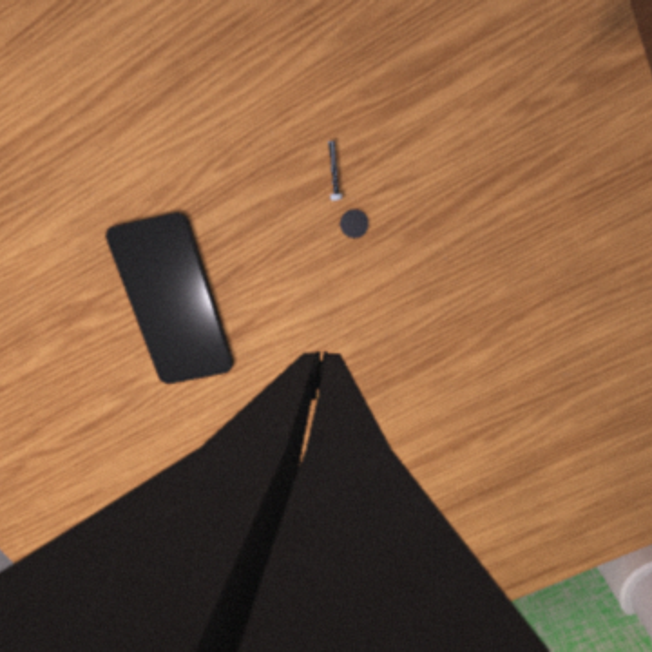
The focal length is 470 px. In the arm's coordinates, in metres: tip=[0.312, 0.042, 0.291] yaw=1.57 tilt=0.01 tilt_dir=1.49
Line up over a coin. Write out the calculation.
Coin: at (354, 223)
Spot straight below the gripper: (346, 233)
Gap right in the image: about 0.006 m
Gap up in the image: about 0.007 m
Image right, in the arm's axes = (cos(yaw), sin(yaw)) = (cos(1.57), sin(1.57)) = (0.001, 1.000)
Image up, in the arm's axes = (-sin(yaw), cos(yaw)) = (-1.000, 0.001)
Move = gap right * image right + gap up * image up = 0.006 * (0.001, 1.000) + 0.007 * (-1.000, 0.001) = (-0.007, 0.006) m
Goal = tip + move = (0.312, 0.042) + (-0.007, 0.006) = (0.305, 0.048) m
Length of the move = sqrt((-0.007)^2 + 0.006^2) = 0.009 m
Lined up before moving (within 0.02 m)? 0.009 < 0.02, so yes
